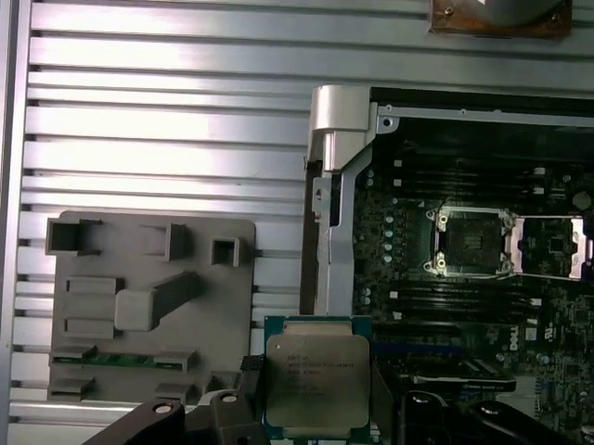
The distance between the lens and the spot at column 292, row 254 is 412 mm.
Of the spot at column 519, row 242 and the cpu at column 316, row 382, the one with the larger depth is the spot at column 519, row 242.
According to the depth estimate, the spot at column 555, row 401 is 388 mm from the camera.
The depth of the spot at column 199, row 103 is 415 mm.
